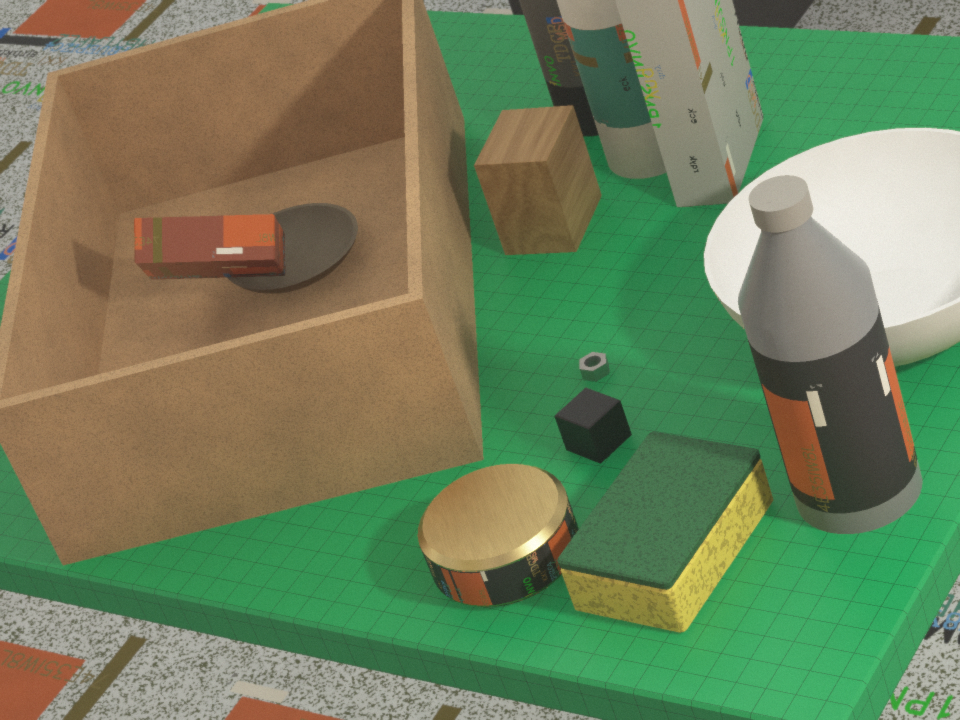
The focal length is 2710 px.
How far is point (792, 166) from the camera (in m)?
1.606
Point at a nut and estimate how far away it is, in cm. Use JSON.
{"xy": [594, 366], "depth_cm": 159.6}
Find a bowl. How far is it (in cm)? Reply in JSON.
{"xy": [308, 247], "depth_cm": 179.1}
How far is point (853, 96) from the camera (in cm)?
175.8
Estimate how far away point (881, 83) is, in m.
1.760
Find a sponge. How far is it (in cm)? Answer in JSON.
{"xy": [666, 531], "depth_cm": 141.6}
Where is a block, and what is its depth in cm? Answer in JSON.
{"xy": [538, 180], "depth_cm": 168.0}
